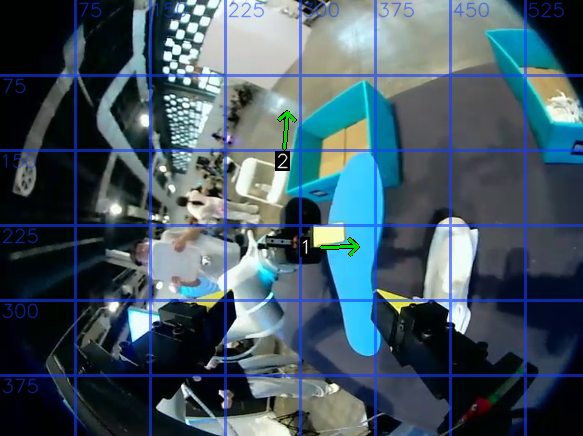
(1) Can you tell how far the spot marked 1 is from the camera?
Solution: 0.196m
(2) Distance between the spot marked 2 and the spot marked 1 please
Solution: 3.891m
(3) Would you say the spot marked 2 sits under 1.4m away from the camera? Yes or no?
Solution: no
